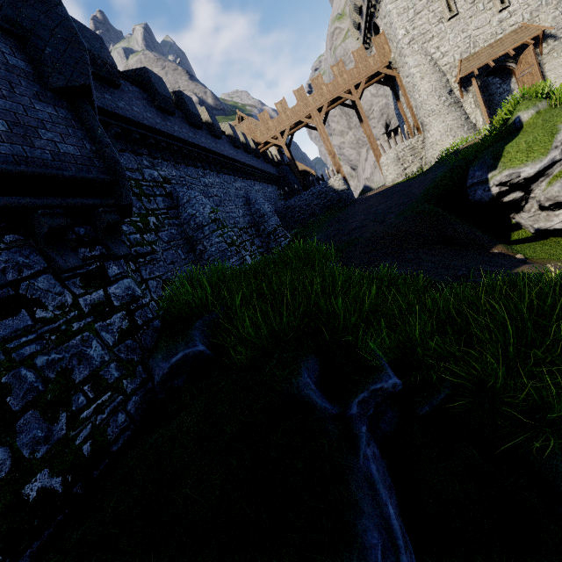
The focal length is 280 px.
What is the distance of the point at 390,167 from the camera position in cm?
2686

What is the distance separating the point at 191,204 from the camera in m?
12.8

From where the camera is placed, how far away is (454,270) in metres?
8.74

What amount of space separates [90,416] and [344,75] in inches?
1259

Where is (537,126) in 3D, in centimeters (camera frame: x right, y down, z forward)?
(1081, -649, 1183)

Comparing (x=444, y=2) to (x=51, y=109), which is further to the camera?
(x=444, y=2)

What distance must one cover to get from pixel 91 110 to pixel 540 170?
14.9 meters

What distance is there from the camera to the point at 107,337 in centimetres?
430

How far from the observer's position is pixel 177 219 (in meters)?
12.5

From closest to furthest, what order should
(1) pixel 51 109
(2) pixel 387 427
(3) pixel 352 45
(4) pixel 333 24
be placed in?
(2) pixel 387 427 < (1) pixel 51 109 < (3) pixel 352 45 < (4) pixel 333 24

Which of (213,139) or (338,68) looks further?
(338,68)

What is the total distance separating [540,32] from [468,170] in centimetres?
1620

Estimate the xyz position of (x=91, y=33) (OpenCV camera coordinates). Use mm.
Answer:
(-6961, -9092, 10336)

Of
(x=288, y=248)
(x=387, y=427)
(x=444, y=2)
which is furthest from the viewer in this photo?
(x=444, y=2)

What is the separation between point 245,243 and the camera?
60.7ft

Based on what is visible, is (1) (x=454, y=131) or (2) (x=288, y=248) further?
(1) (x=454, y=131)

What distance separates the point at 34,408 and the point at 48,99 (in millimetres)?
4607

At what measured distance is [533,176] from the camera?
439 inches

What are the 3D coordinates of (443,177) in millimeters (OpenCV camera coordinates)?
(8657, -5514, 15016)

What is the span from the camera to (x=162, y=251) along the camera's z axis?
10.7 m

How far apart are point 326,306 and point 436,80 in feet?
87.3

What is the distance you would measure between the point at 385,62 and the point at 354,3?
6416 millimetres

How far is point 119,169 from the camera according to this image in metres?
5.12
